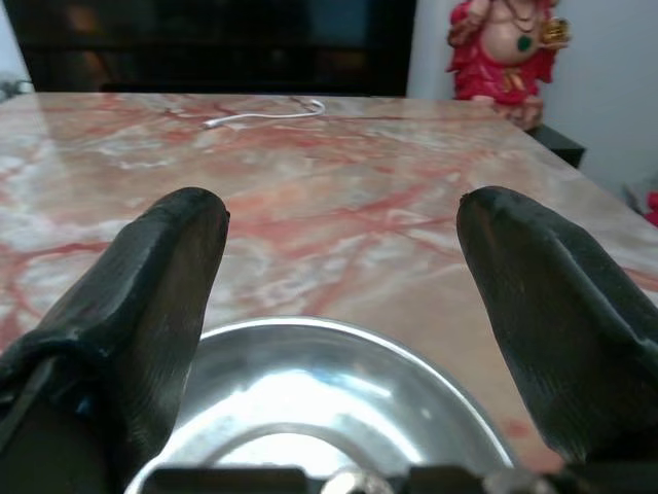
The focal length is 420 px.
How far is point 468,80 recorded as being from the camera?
1.167m

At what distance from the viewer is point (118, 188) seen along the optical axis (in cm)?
44.1

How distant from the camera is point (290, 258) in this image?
342 mm

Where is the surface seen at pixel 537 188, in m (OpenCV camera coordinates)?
(0.245, -0.059, 0.481)

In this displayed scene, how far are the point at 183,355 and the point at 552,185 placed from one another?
1.697ft

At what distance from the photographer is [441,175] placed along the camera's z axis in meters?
0.500

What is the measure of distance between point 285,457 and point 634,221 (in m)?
0.420

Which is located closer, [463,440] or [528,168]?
[463,440]

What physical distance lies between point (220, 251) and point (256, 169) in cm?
40.4

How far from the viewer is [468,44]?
3.641 ft

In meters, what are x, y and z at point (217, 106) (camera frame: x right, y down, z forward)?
(-0.189, -0.232, 0.724)

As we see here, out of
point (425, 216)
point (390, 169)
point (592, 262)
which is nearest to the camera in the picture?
point (592, 262)

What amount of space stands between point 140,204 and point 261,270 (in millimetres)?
170

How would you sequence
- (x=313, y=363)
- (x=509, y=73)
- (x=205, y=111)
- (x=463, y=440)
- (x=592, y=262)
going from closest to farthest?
(x=592, y=262)
(x=463, y=440)
(x=313, y=363)
(x=205, y=111)
(x=509, y=73)

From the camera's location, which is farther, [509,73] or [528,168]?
[509,73]

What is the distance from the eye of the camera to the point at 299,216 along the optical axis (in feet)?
1.316

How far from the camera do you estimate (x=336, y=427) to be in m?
0.203

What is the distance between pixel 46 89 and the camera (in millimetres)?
1155

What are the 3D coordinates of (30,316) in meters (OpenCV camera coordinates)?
(-0.195, 0.050, 0.274)

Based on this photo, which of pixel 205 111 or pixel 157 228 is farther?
pixel 205 111

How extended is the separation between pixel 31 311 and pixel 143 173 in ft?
0.766

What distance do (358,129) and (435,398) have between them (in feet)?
1.655

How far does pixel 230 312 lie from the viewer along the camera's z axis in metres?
0.283
